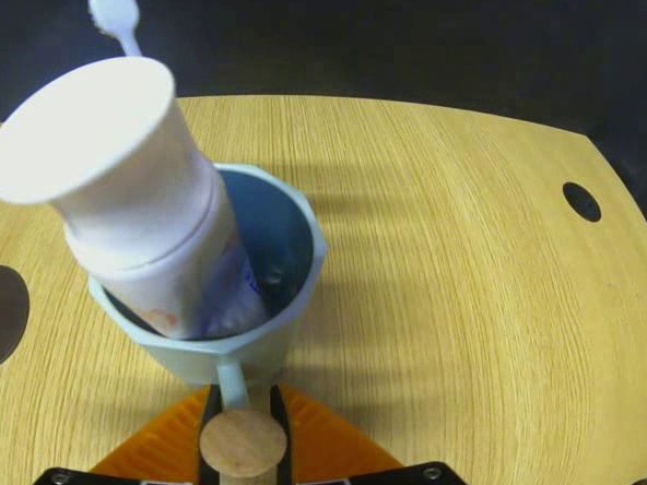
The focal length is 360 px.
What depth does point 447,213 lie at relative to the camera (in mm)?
254

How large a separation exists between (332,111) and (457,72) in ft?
0.464

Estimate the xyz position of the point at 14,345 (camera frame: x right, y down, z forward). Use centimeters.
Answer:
(-18.1, 7.5, 14.1)

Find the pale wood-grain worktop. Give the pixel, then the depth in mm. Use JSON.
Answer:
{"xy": [477, 295], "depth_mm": 216}

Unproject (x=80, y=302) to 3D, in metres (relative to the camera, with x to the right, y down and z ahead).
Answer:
(-0.143, 0.042, 0.169)

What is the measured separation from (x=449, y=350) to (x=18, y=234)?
1.017 feet

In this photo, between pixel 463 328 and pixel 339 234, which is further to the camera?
pixel 339 234

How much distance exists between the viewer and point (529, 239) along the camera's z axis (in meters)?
0.253

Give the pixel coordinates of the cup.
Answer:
(236, 350)

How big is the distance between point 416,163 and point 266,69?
16.7 cm

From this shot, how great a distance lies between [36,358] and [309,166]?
0.242 meters

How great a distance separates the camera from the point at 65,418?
0.127 meters

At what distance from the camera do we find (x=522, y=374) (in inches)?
7.35

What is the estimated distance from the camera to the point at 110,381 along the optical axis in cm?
14.7

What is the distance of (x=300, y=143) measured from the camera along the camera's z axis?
0.910ft

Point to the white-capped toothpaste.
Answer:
(127,186)

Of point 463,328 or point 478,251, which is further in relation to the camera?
point 478,251

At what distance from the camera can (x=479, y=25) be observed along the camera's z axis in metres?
0.236

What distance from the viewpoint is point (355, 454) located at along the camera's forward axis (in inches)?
3.58

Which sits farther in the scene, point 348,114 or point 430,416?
point 348,114

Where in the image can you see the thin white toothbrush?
(114, 11)
